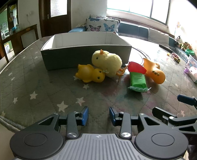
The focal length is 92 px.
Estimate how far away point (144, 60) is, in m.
0.265
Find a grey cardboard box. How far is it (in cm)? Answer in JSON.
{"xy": [86, 58], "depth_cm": 25.8}
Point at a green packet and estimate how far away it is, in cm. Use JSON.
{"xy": [138, 81], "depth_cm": 20.6}
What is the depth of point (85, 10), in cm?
145.4
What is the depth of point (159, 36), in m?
1.497
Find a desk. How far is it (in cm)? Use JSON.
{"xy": [30, 76], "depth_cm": 23.1}
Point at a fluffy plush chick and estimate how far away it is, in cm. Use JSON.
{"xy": [107, 62], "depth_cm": 19.5}
